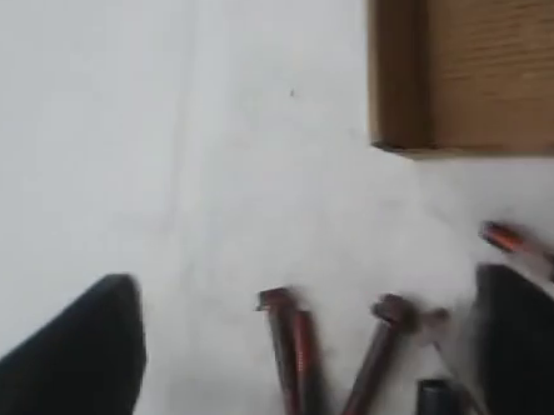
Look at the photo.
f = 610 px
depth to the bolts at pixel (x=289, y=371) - 29 cm
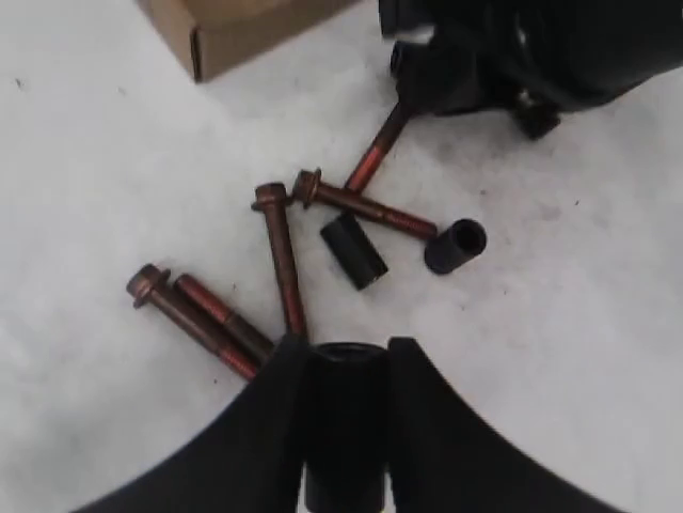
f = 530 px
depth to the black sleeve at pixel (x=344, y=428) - 10 cm
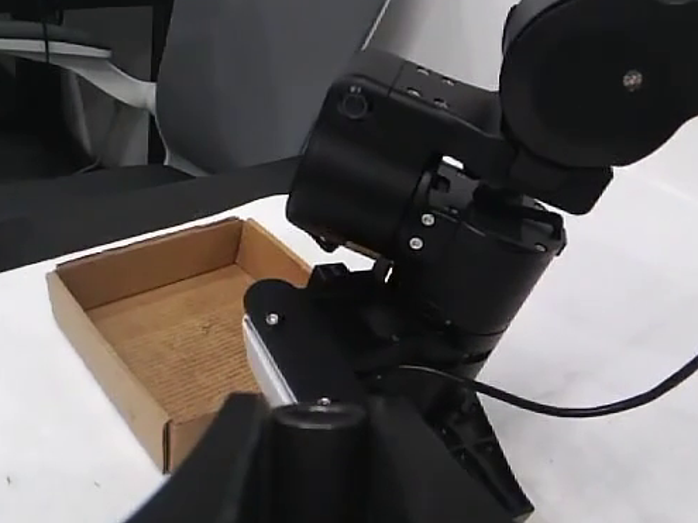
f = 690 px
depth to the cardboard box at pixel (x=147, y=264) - 48 cm
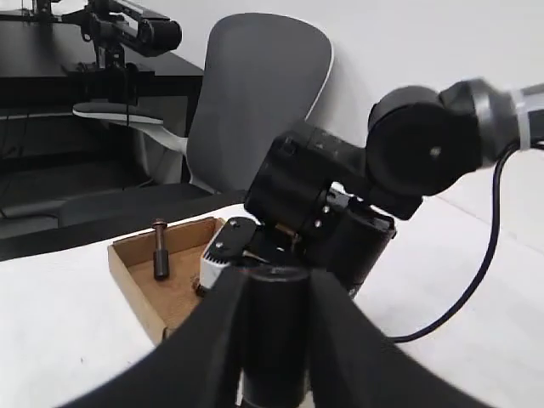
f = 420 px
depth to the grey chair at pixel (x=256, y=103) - 108 cm
